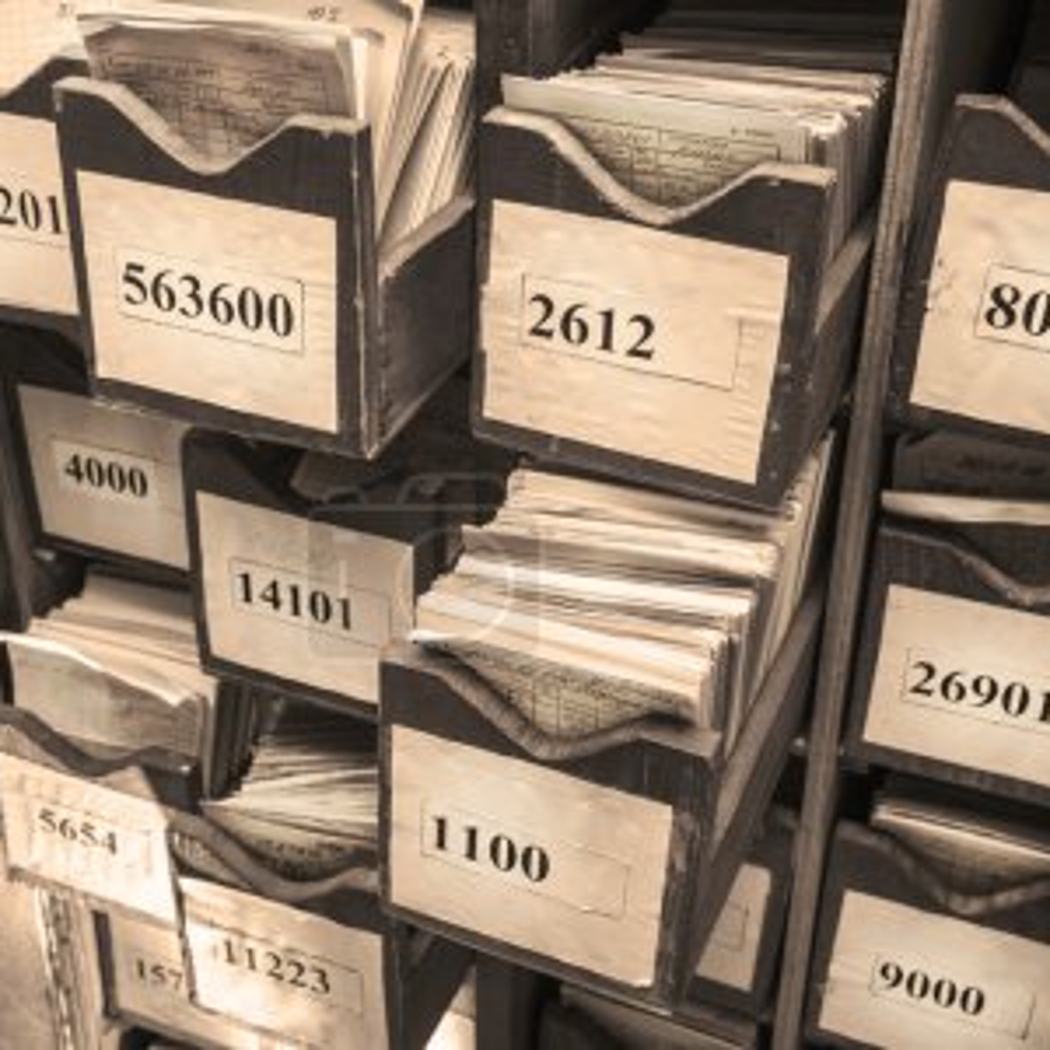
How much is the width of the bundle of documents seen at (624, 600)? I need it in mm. 111 mm
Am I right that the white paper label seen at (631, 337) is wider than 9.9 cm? yes
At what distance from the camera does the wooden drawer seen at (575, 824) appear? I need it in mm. 1171 mm
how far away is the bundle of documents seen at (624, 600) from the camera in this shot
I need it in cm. 115.2 cm
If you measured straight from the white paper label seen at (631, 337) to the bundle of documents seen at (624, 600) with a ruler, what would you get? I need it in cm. 13.0 cm
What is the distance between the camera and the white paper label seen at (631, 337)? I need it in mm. 1104 mm
